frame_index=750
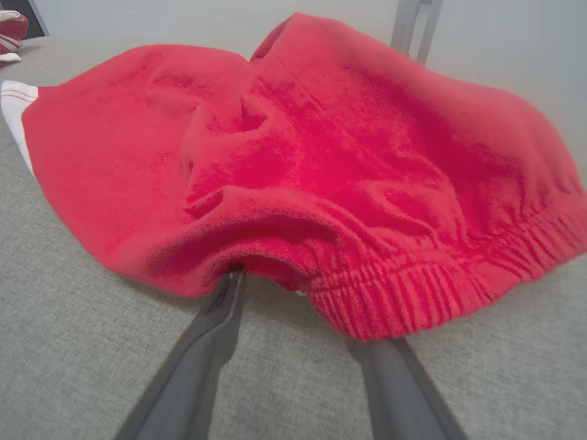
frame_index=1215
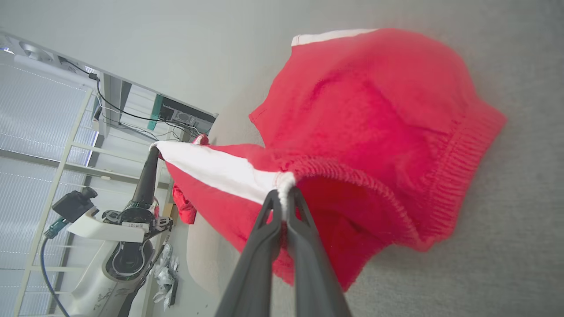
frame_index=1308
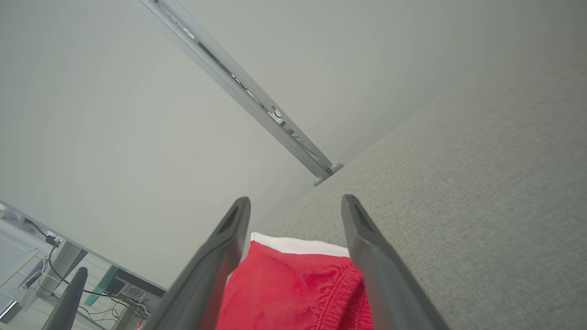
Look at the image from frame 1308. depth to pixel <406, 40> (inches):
20.4
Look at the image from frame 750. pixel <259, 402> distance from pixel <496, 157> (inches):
4.5
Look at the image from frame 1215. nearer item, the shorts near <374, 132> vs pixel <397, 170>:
pixel <397, 170>
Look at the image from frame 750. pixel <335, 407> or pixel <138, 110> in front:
pixel <335, 407>
